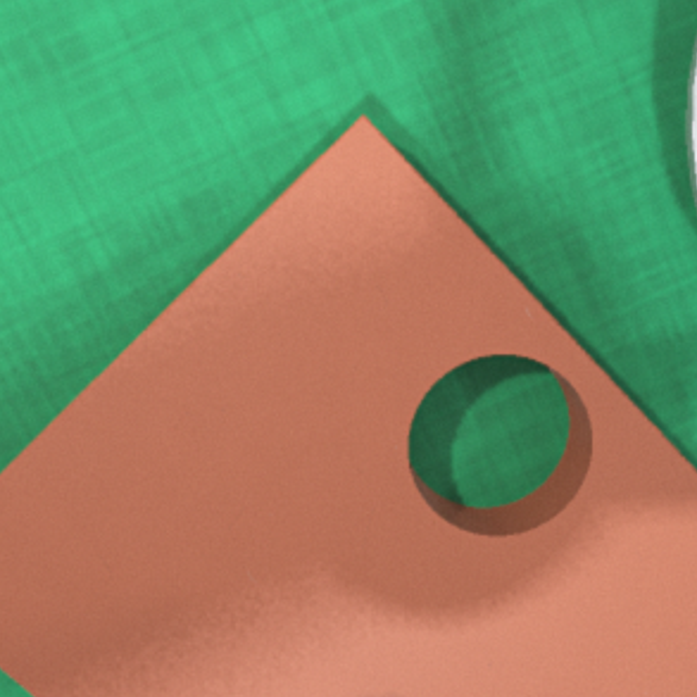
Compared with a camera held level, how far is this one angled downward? Around 82 deg.
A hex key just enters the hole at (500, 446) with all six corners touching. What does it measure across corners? Around 0.042 m.
